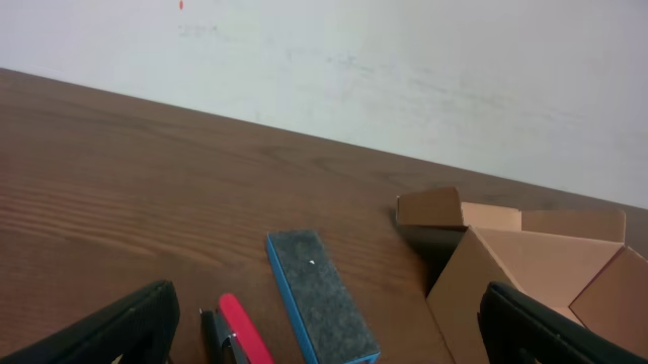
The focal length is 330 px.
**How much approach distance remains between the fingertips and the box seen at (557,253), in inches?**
about 7.5 inches

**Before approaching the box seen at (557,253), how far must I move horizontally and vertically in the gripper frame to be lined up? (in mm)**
229 millimetres right, then 133 millimetres down

